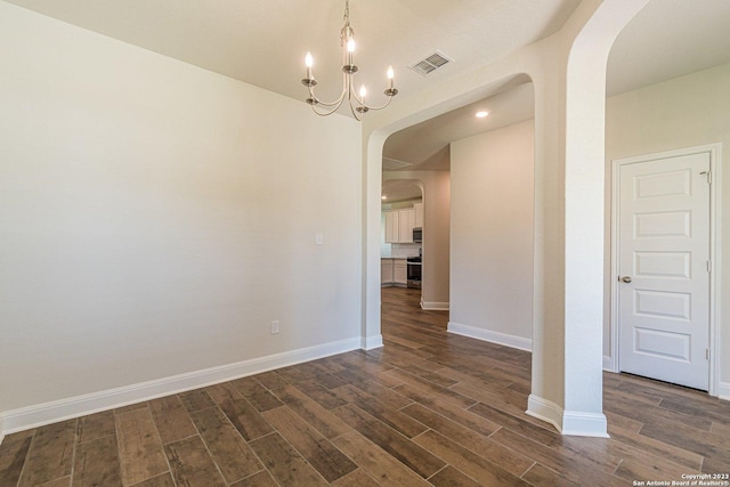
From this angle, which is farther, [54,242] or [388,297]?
[388,297]

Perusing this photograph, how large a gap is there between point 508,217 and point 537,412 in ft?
8.01

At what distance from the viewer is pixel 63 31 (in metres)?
2.17

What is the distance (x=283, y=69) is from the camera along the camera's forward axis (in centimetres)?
269

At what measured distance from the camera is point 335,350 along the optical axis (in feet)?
11.7

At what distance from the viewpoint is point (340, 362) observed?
10.9ft

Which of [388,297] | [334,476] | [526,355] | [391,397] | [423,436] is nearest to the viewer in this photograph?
[334,476]

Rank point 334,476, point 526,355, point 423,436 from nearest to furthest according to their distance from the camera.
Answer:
point 334,476
point 423,436
point 526,355

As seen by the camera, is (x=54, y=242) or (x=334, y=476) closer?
(x=334, y=476)

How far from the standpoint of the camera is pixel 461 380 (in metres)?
2.90

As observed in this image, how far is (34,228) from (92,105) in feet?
3.11

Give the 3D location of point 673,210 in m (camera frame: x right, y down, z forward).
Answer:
(2.82, -0.30, 2.87)

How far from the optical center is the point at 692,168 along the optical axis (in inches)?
109

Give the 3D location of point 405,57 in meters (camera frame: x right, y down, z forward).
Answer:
(0.32, -1.48, 2.49)

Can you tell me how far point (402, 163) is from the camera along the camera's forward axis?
19.1ft

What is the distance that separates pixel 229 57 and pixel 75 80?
106 centimetres

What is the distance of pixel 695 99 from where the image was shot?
2744mm

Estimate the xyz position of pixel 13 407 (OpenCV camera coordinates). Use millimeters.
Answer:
(-2286, 1067, 2035)

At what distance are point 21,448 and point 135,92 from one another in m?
2.47

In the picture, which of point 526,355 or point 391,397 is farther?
point 526,355

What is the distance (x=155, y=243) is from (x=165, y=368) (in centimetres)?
102

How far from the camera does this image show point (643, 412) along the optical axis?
235cm

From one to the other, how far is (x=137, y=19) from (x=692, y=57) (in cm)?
417
